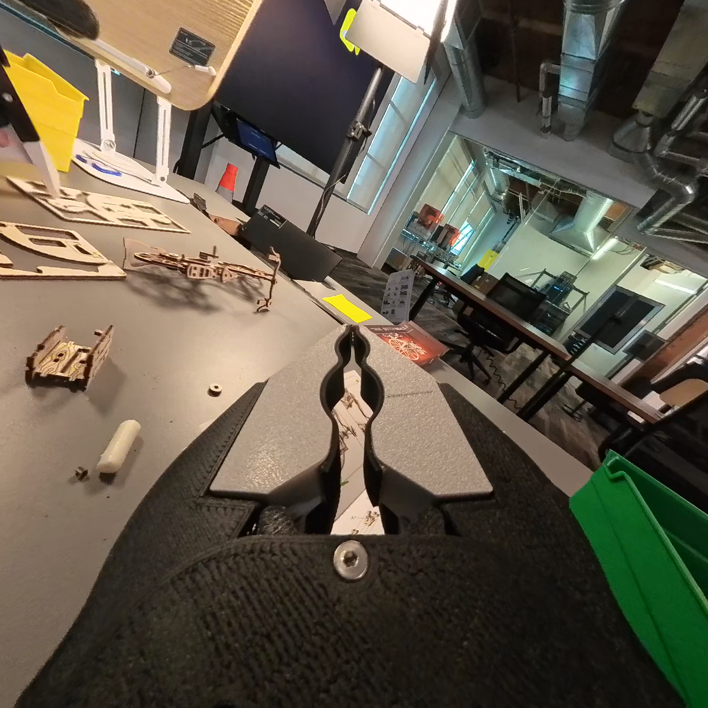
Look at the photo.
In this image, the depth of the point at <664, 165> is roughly 339 cm.
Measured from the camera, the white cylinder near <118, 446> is 15 cm away.
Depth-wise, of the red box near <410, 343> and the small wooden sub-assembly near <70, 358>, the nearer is the small wooden sub-assembly.
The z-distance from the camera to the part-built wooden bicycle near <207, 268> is 30 cm.
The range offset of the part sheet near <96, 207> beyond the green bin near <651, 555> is 23 cm.
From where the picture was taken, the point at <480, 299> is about 206 cm away.
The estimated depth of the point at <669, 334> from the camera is 452 cm.
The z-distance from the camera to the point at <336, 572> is 5 cm.
